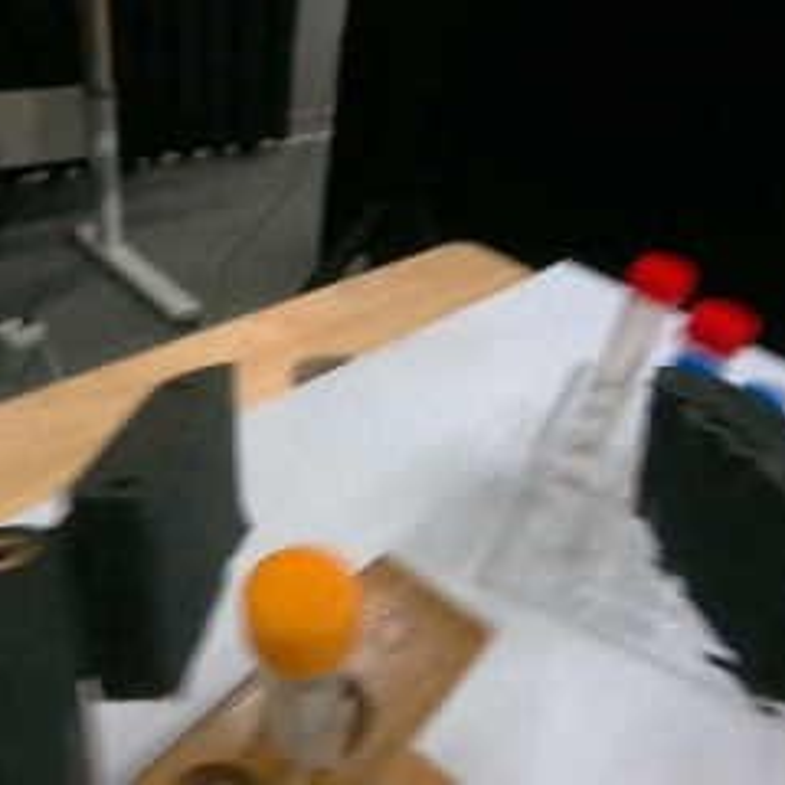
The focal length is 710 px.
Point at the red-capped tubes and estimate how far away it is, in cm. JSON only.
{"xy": [662, 282], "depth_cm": 25.9}
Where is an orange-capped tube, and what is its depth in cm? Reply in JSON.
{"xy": [305, 652], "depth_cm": 12.1}
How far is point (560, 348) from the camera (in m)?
0.46
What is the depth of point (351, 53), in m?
1.30
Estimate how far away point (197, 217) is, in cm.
202.3
